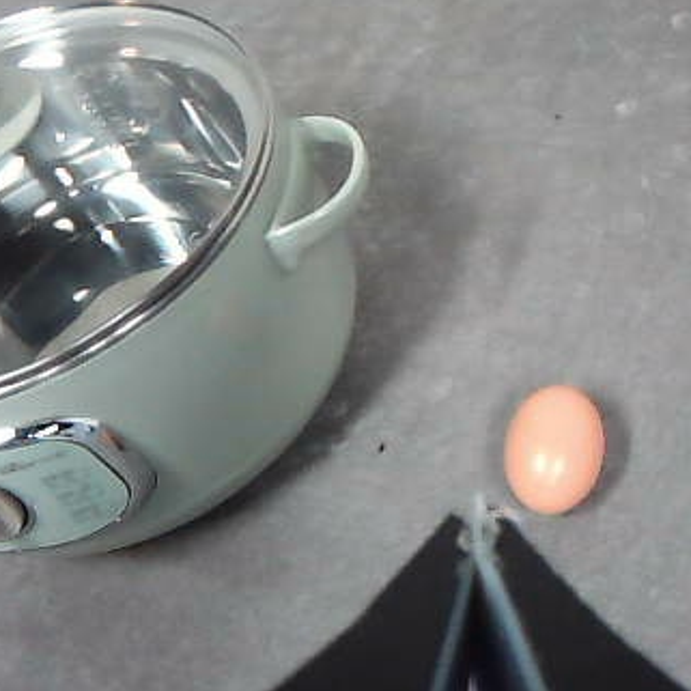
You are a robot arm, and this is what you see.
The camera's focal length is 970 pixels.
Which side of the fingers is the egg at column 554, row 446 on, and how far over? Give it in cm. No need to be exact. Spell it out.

Right by three centimetres.

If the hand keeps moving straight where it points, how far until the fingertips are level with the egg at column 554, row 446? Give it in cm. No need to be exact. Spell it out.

Twenty-five centimetres.

